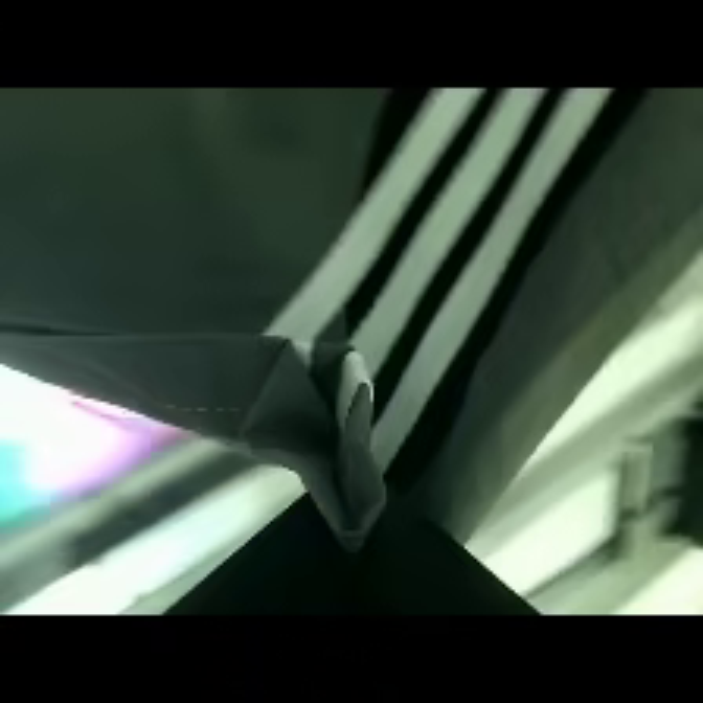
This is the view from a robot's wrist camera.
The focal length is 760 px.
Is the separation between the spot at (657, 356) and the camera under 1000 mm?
yes
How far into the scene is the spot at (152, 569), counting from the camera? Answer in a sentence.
It's roughly 294 mm from the lens.
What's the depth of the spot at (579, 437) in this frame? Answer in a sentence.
That's 450 mm.
